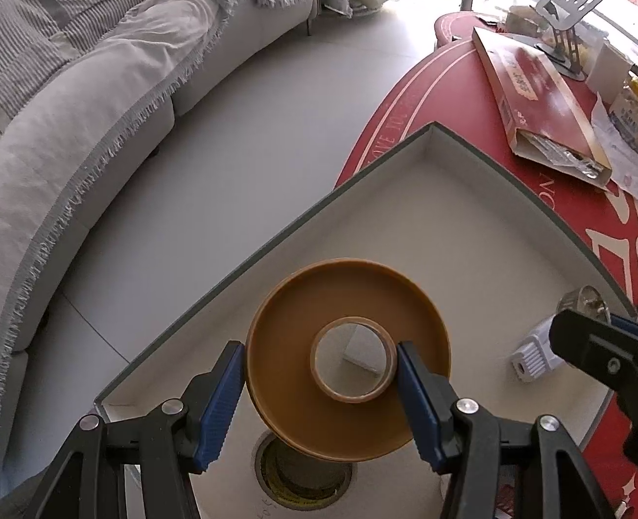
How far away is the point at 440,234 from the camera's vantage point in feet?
0.598

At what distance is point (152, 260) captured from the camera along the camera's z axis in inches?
27.77

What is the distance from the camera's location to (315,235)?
178 mm

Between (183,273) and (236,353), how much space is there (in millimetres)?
657

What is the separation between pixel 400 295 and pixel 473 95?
0.266m

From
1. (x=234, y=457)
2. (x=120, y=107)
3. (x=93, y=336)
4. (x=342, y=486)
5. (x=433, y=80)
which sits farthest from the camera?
(x=93, y=336)

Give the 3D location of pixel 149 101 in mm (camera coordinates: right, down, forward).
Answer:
(-398, -377, 558)

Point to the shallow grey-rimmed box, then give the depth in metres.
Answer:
(514,185), 0.162 metres

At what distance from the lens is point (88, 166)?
19.07 inches

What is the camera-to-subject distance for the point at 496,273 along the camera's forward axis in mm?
167

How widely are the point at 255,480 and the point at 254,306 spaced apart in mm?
102

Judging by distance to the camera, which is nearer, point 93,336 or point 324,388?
point 324,388

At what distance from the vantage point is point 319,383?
4.12 inches

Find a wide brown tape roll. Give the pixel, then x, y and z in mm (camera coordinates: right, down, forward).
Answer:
(345,309), at (11, 20, 116)

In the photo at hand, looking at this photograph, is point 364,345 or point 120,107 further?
point 120,107

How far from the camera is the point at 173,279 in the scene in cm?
67.9

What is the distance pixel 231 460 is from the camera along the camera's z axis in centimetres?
13.4

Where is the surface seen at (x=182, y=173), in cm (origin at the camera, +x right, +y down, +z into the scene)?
(-41.5, -26.5, 82.8)

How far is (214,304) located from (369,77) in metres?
1.138
